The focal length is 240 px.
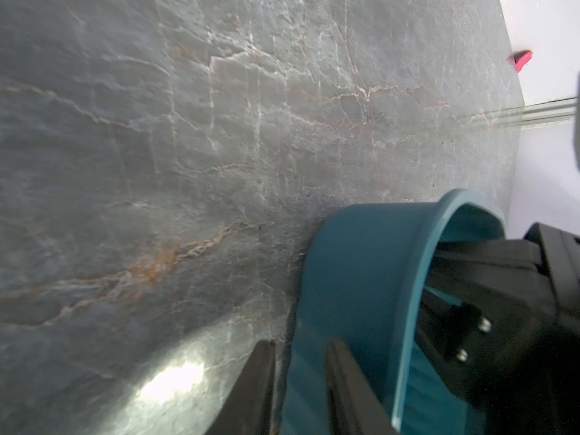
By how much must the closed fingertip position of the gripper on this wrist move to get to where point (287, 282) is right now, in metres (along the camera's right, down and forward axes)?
(-0.004, -0.018, 0.032)

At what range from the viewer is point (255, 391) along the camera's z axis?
7.4cm

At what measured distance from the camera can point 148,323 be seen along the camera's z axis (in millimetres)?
88

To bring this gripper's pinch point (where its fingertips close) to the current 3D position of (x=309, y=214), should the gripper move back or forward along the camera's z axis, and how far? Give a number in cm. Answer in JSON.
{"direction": "forward", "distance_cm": 3.7}

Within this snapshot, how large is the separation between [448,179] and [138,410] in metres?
0.30

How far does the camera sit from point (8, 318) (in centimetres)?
6.7

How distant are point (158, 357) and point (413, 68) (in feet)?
0.77

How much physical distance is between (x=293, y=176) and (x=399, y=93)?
4.66 inches

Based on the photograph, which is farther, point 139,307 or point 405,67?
point 405,67

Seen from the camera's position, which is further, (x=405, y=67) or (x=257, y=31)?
(x=405, y=67)

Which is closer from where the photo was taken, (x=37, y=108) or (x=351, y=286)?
(x=37, y=108)

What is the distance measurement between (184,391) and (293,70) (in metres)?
0.14

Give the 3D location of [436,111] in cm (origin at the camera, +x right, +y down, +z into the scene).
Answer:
(13.7, -9.3, 22.5)

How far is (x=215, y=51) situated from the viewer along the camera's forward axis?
0.305 ft

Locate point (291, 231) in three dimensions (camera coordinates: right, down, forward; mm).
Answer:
(1, 7, 125)

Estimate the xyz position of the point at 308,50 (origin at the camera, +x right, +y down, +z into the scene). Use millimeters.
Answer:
(9, -78, 121)

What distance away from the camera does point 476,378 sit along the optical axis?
0.10 meters

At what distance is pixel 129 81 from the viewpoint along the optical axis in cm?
7.7

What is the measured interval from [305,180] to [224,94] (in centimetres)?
5.4

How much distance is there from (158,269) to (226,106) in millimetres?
63

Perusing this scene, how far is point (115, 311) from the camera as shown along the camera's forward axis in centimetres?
8.1

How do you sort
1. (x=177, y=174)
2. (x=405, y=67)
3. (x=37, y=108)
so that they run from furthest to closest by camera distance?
(x=405, y=67) → (x=177, y=174) → (x=37, y=108)

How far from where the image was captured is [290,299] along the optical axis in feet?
0.43

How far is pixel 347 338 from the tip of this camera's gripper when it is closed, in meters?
0.02

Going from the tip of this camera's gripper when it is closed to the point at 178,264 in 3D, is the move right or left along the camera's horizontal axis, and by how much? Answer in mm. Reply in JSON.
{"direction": "left", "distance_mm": 44}

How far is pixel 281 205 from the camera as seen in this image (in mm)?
120

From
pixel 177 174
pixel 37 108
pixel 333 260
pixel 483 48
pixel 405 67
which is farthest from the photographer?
pixel 483 48
